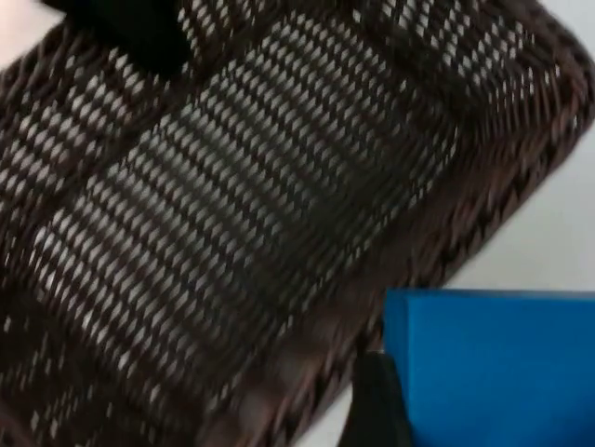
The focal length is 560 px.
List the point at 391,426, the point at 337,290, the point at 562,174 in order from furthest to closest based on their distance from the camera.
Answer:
the point at 562,174 > the point at 337,290 > the point at 391,426

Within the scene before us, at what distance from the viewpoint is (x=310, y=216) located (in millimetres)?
383

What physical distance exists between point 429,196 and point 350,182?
0.054 m

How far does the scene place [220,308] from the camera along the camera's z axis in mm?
366

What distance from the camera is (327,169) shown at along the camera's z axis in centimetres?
39.5

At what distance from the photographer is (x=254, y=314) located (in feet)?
1.190

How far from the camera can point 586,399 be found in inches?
3.59

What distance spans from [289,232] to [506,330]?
0.948 ft

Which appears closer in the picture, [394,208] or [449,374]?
[449,374]

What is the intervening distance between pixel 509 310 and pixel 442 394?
0.018m

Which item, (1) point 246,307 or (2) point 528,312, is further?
(1) point 246,307

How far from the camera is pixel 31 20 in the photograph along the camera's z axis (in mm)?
480

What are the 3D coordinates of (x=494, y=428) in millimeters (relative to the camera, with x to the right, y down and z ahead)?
(32, 30, 92)

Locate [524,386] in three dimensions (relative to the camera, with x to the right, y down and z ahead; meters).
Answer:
(0.037, 0.024, 0.093)

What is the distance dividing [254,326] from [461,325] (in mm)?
273

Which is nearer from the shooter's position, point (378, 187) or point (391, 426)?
point (391, 426)

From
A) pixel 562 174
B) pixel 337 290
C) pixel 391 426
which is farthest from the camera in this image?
pixel 562 174

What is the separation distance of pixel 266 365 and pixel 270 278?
56 millimetres

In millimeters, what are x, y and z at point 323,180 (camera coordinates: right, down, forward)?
(19, -41, 393)

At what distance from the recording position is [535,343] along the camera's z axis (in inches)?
3.71

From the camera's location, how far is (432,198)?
37.4 centimetres

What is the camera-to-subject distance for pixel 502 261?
0.380 m
